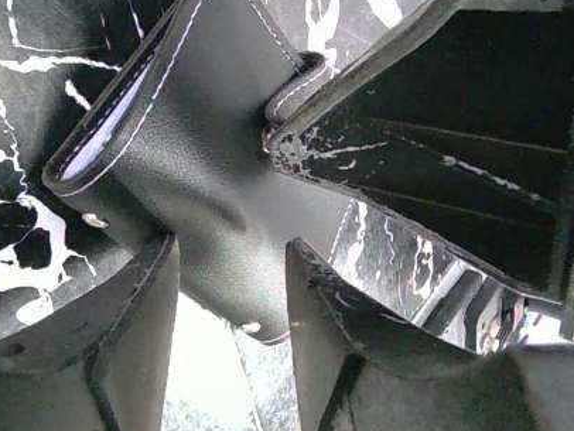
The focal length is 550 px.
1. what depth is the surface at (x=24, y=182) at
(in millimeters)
121 millimeters
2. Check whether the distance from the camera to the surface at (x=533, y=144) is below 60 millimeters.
no
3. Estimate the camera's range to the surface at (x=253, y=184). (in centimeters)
16.1 centimeters
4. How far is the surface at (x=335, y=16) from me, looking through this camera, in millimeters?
198 millimeters
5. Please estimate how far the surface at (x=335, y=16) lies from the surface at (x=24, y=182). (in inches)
5.0 inches
